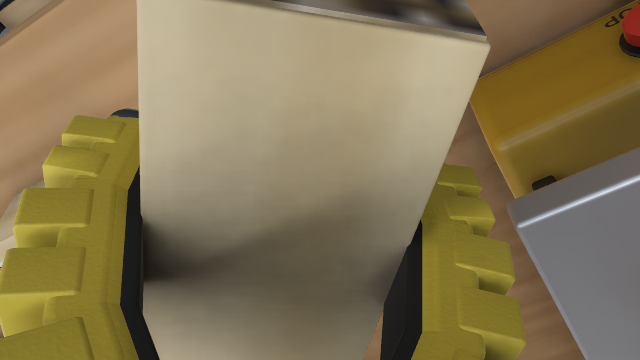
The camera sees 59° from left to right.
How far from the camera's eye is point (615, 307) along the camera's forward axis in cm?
19.5

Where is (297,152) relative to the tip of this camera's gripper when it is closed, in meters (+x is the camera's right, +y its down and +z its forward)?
(0.006, -0.010, -0.030)

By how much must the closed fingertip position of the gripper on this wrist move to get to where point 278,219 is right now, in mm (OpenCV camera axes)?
(2, 2, -21)

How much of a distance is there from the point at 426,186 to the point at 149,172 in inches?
1.85

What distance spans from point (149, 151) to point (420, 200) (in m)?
0.047

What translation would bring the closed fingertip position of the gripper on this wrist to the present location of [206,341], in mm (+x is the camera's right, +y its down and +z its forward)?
(-15, 30, 2)

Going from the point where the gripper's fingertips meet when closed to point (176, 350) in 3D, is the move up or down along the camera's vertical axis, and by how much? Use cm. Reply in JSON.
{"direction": "down", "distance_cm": 3.3}

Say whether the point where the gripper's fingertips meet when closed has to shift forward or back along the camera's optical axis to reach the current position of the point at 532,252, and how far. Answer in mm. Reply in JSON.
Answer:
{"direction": "forward", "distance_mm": 54}

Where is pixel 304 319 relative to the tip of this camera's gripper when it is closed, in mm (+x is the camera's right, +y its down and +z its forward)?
(6, 24, -2)

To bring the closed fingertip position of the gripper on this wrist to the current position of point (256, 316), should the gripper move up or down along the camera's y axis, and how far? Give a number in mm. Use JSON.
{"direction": "down", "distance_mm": 23}

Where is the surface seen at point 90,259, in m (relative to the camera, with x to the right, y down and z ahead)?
(-0.036, 0.012, 0.088)

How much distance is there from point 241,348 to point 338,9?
0.080 meters

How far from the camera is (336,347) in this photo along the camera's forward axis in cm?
12.7

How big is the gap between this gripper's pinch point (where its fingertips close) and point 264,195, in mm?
25

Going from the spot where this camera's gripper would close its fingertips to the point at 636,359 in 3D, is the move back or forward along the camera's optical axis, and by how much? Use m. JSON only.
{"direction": "forward", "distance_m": 0.094}

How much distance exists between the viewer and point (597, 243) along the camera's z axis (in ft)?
0.570

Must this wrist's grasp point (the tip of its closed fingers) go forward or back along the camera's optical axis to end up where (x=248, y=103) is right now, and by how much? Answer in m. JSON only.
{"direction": "back", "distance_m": 0.036}

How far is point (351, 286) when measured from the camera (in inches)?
4.48

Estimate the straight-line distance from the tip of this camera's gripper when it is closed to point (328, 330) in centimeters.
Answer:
3.0

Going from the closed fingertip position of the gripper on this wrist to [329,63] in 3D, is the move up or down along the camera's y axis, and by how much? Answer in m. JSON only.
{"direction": "up", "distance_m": 0.022}
